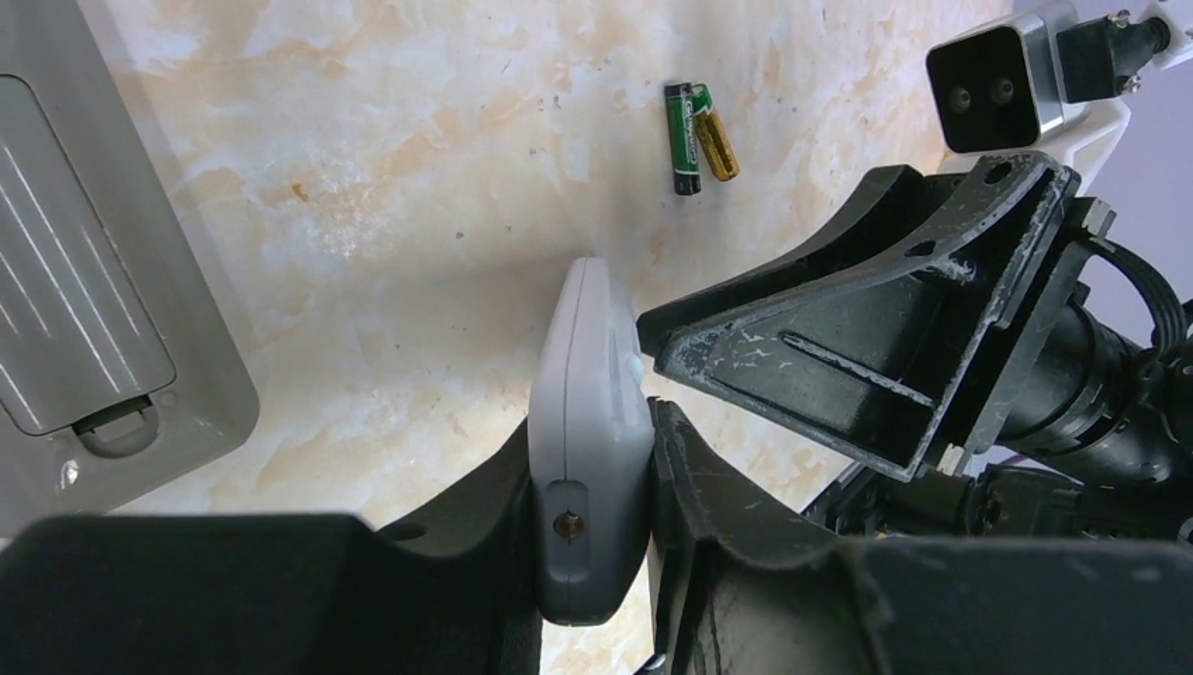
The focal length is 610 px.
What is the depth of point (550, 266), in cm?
21.1
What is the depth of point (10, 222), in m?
0.096
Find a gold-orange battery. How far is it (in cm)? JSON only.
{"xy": [709, 127], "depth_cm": 25.0}
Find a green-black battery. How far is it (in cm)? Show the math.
Position in the image: (677, 92)
Opposite edges: (677, 85), (687, 194)
Apparent size = √((687 - 677)² + (194 - 85)²) = 109 px
True size ≈ 4.2 cm
Distance from the camera = focal length × true size / apparent size = 610 × 4.2 / 109 = 23.5 cm
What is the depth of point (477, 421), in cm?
20.1
